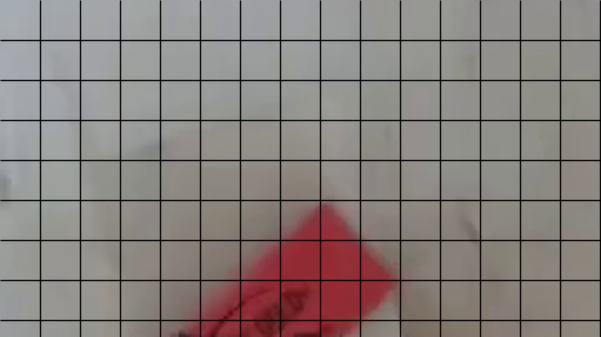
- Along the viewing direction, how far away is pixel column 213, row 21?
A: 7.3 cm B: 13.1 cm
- B
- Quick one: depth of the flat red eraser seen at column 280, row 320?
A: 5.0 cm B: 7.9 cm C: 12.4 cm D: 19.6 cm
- C
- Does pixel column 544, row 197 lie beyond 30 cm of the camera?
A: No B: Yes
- A
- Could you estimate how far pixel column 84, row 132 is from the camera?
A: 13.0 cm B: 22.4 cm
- A
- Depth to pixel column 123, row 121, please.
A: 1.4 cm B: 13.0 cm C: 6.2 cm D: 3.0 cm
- B
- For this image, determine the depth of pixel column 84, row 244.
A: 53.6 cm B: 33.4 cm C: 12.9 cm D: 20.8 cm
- C
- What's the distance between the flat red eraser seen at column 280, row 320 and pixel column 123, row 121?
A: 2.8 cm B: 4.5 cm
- B
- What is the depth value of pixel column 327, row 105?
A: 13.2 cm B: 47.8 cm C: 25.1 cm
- A
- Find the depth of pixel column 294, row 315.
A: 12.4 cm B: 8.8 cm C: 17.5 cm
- A
